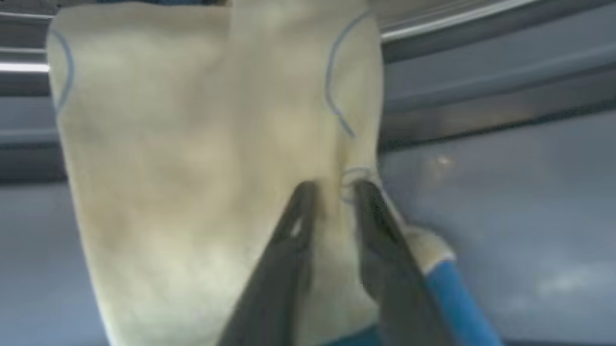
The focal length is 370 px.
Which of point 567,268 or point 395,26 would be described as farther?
point 395,26

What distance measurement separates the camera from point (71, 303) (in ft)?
0.349

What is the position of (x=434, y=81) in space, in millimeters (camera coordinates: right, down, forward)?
(39, -29, 111)

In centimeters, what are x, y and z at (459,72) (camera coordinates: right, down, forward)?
(4.6, -3.0, 10.7)

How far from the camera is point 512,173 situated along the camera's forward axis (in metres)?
0.096

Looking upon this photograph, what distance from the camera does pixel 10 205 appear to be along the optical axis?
4.06 inches

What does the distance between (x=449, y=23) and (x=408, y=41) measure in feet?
0.046

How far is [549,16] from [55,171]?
5.73 inches

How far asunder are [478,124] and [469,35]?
1.15 inches

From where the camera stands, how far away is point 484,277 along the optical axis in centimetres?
9.8

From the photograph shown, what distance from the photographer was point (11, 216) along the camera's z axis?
0.337ft

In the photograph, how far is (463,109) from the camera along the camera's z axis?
0.105 meters

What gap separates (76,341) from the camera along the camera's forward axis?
0.107m

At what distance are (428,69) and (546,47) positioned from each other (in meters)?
0.034

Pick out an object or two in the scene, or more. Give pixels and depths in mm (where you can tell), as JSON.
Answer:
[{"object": "grey gasket", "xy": [572, 23], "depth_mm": 91}, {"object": "pale yellow garment", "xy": [195, 137]}]

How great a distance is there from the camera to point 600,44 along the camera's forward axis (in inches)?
3.38
